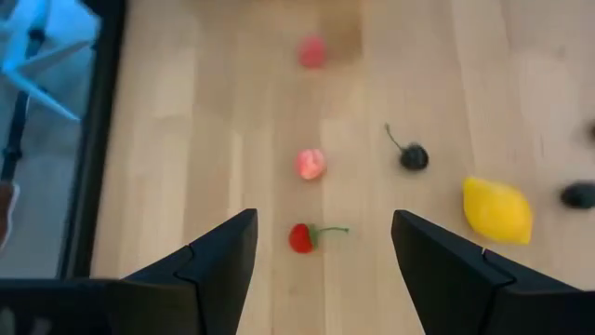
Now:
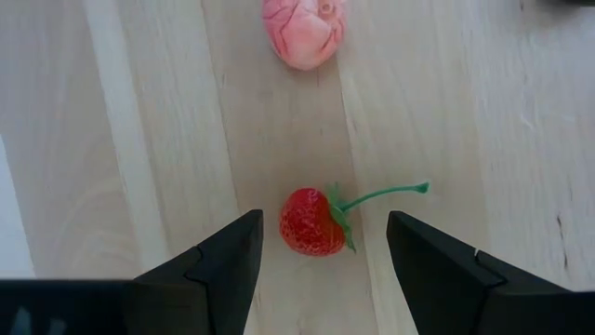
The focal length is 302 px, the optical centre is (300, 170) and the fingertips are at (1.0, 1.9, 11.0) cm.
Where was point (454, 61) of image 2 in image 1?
[370, 183]
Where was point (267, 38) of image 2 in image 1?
[296, 166]
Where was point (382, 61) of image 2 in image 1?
[339, 180]
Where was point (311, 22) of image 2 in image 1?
[311, 165]
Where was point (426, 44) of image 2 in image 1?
[359, 175]
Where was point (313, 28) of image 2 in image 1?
[310, 166]
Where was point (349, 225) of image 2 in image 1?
[318, 241]
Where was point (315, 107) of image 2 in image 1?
[310, 194]
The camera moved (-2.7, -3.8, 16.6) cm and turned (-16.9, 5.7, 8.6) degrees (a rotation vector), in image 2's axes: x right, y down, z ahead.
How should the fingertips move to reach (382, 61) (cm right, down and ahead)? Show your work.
Same point in image 1: (339, 180)
Lens distortion: small
With the camera's turn undone = (339, 180) rotated by (16.9, -5.7, -8.6) degrees = (304, 86)
Disparity in x = 304 - 382 = -78 px
Pixels from centre = 304 - 300 = 4 px
Depth = (focal length × move right - pixels from centre × move ahead) / disparity = (302 × (-2.7) - 4 × 16.6) / (-78) = (-815.4 - 66.4) / (-78) = -881.8 / (-78) = 11.3 cm
Right of the camera = (x - centre x) × depth / focal length = (382 - 300) × 11.3 / 302 = 3.1 cm
Down from the camera = (y - centre y) × depth / focal length = (61 - 170) × 11.3 / 302 = -4.1 cm
From the fingertips = (right, down, depth) - fingertips = (3.1, -4.1, 11.3) - (1.0, 1.9, 11.0) = (2.1, -6.0, 0.3) cm
Between the fingers? no
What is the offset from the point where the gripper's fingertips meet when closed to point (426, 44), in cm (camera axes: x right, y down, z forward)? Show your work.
Same point in image 1: (359, 175)
Lens distortion: small
With the camera's turn undone = (359, 175) rotated by (16.9, -5.7, -8.6) degrees = (323, 77)
Disparity in x = 323 - 426 = -103 px
Pixels from centre = 323 - 300 = 23 px
Depth = (focal length × move right - pixels from centre × move ahead) / disparity = (302 × (-2.7) - 23 × 16.6) / (-103) = (-815.4 - 381.8) / (-103) = -1197.2 / (-103) = 11.6 cm
Right of the camera = (x - centre x) × depth / focal length = (426 - 300) × 11.6 / 302 = 4.8 cm
Down from the camera = (y - centre y) × depth / focal length = (44 - 170) × 11.6 / 302 = -4.8 cm
From the fingertips = (right, down, depth) - fingertips = (4.8, -4.8, 11.6) - (1.0, 1.9, 11.0) = (3.8, -6.7, 0.6) cm
Between the fingers? no
